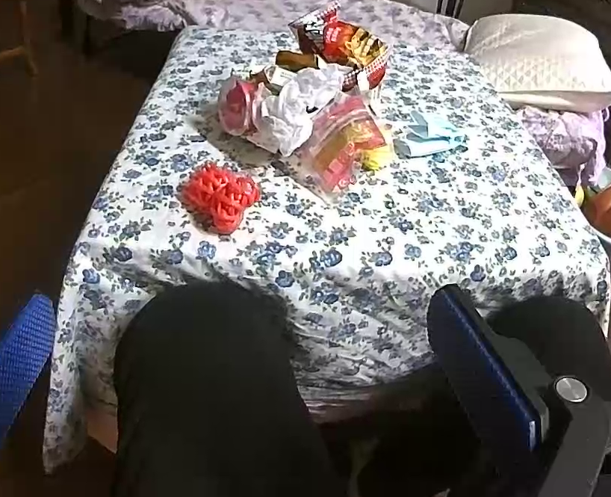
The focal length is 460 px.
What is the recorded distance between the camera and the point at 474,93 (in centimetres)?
60.5

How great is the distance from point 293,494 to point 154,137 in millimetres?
353

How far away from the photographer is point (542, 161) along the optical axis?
499 millimetres

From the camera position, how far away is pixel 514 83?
79.8cm

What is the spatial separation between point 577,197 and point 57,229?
1.321m

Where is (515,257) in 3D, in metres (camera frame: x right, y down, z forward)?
(0.188, 0.015, 0.382)

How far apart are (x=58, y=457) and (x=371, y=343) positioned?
34.6 cm

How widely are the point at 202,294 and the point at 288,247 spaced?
0.075 meters

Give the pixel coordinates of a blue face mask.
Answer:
(428, 138)

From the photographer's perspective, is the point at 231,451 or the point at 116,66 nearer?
the point at 231,451

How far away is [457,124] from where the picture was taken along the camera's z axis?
53.2 centimetres

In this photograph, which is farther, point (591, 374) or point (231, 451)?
point (591, 374)

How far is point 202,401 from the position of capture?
27.1 centimetres

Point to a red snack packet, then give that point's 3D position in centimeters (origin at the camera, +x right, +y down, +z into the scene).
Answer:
(342,39), at (3.9, -19.6, 40.7)

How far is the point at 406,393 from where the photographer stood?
51.8 cm

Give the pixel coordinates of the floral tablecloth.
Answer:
(338, 252)

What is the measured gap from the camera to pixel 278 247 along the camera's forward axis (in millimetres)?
357

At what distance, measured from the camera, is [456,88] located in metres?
0.608

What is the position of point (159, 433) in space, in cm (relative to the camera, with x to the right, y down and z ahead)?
(-8.3, 11.5, 25.3)

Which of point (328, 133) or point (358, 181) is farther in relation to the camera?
point (358, 181)

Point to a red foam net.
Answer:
[220,194]
